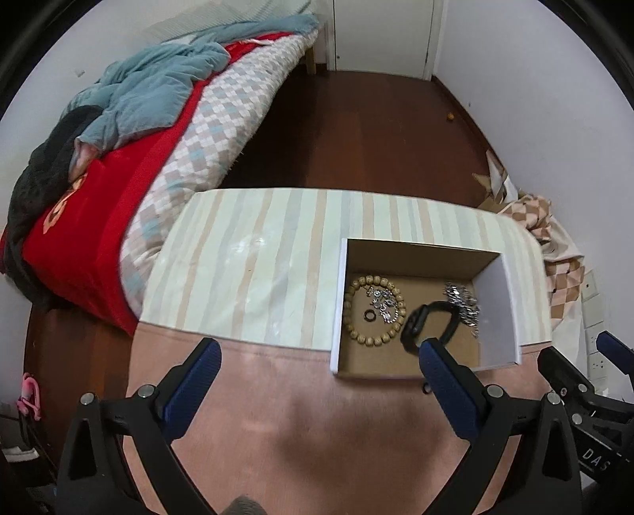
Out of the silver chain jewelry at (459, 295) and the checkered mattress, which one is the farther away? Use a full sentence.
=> Looking at the silver chain jewelry at (459, 295) and the checkered mattress, the one further back is the checkered mattress.
